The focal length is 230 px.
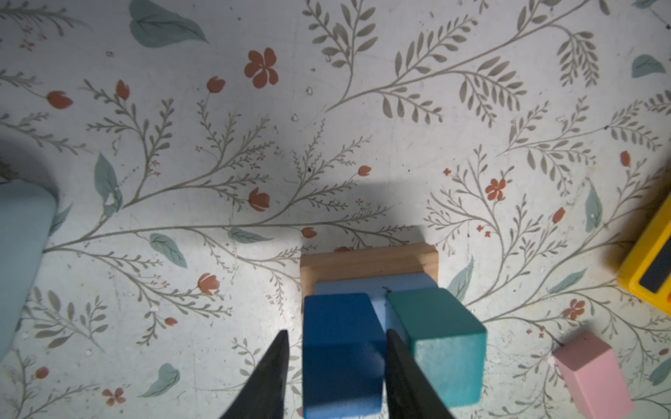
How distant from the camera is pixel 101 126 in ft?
0.37

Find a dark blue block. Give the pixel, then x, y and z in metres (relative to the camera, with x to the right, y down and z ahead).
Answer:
(341, 345), at (0.002, 0.043, 0.080)

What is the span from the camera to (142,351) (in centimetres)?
13.6

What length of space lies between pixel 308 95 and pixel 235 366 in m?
0.15

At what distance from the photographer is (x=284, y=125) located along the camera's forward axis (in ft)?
0.39

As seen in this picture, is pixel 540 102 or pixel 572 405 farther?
pixel 572 405

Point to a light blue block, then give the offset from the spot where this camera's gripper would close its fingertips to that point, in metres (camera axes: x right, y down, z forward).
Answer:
(348,285), offset (0.007, -0.015, 0.024)

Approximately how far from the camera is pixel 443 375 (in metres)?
0.09

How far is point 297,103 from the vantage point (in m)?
0.12

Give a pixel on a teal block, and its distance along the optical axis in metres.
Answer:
[435, 337], 0.084 metres

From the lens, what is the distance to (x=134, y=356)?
0.445ft

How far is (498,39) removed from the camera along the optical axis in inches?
4.84

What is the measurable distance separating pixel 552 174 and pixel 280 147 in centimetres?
16.0

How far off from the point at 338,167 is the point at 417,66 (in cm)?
6.3

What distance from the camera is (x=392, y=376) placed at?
8.0cm

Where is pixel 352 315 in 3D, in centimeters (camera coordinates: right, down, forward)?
(0.7, 4.0, 9.4)

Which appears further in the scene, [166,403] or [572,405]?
[572,405]

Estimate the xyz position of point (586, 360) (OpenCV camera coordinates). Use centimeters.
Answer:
(16.6, 9.3, 15.6)

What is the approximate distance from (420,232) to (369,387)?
8.2cm

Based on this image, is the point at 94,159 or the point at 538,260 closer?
the point at 94,159
